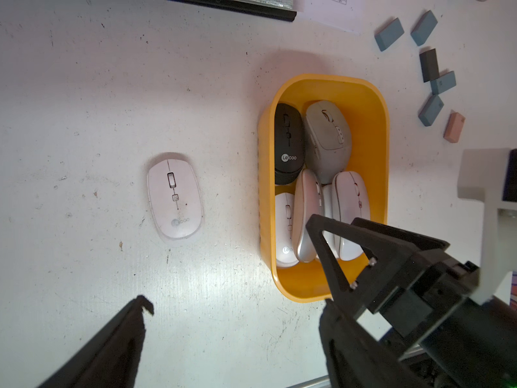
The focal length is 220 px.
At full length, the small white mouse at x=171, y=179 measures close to 90 mm.
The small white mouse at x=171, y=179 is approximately 56 mm in width.
